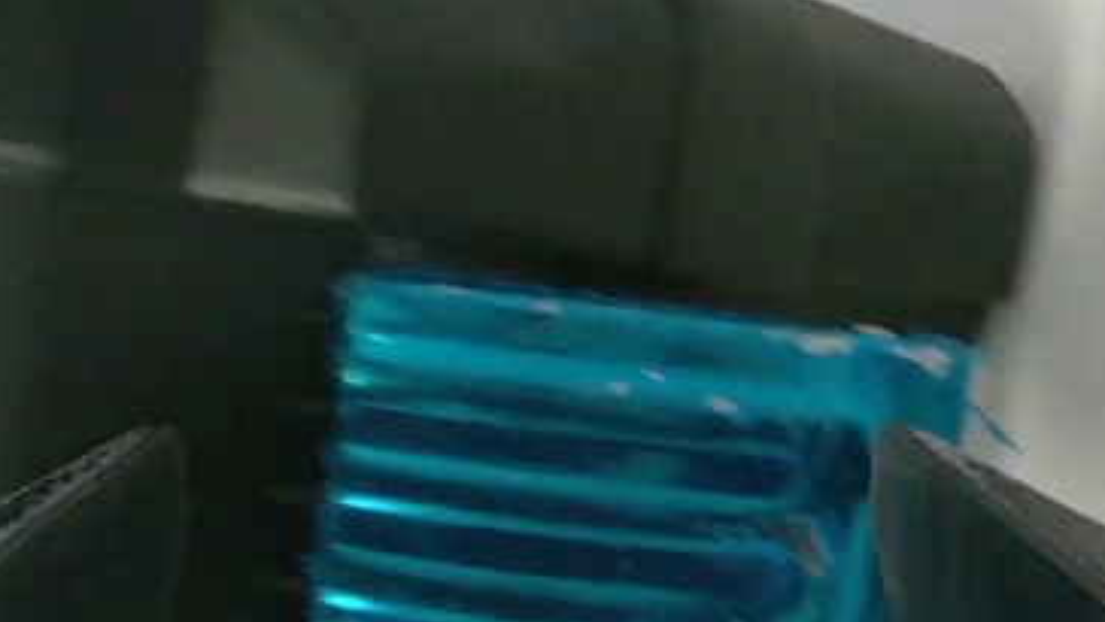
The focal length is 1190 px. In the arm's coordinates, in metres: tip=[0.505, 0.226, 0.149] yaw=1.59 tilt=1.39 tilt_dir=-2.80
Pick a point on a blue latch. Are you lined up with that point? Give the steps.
Blue latch: at (596, 556)
Going straight down, the gripper lands at: (695, 471)
Offset right in the image: about -0.009 m
Offset up in the image: about -0.012 m
Image right, in the arm's axes = (cos(yaw), sin(yaw)) = (cos(1.59), sin(1.59)) = (-0.019, 1.000)
Image up, in the arm's axes = (-sin(yaw), cos(yaw)) = (-1.000, -0.019)
Move = offset right * image right + offset up * image up = -0.009 * (-0.019, 1.000) + (-0.012) * (-1.000, -0.019) = (0.012, -0.009) m
Target = tip + move = (0.505, 0.226) + (0.012, -0.009) = (0.517, 0.217) m
Distance to move = sqrt(0.012^2 + (-0.009)^2) = 0.015 m
Lined up (within 0.02 m)? 0.015 < 0.02, so yes
